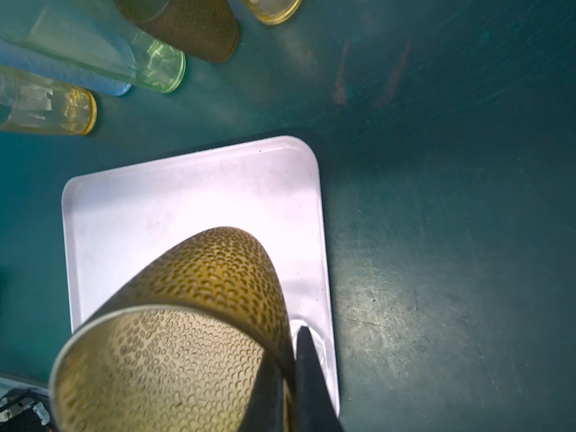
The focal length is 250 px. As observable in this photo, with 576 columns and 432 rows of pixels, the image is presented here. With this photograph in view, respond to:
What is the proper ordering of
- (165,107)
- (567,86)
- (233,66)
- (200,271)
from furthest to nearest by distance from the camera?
(165,107), (233,66), (567,86), (200,271)

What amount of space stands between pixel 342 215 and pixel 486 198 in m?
0.111

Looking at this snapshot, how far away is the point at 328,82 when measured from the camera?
0.235 metres

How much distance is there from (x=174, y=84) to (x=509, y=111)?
0.325 meters

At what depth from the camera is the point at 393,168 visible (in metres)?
0.223

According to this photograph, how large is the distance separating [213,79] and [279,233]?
179mm

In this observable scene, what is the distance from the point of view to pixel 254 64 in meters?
0.259

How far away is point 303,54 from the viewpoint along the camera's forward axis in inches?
9.48

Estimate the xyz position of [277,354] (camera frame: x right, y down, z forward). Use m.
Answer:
(-0.003, 0.037, 0.075)

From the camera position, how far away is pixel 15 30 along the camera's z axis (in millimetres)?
176

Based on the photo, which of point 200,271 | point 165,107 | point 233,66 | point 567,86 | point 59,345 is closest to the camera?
point 200,271

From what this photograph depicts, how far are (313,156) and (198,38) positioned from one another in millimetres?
144

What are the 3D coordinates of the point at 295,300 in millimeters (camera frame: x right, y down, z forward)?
(7, 78, 261)

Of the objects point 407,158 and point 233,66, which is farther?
point 233,66

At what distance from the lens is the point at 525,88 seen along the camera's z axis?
0.188m

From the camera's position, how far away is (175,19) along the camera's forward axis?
7.42 inches

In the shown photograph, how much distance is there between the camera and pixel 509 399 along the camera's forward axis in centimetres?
21.0

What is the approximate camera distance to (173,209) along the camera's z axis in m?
0.305

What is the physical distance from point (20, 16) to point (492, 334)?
0.428 metres

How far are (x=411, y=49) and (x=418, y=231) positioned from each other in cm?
14.4

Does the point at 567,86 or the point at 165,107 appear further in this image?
the point at 165,107

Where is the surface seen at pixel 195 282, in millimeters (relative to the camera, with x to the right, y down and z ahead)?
(-27, 18, 74)

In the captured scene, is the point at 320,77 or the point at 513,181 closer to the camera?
the point at 513,181
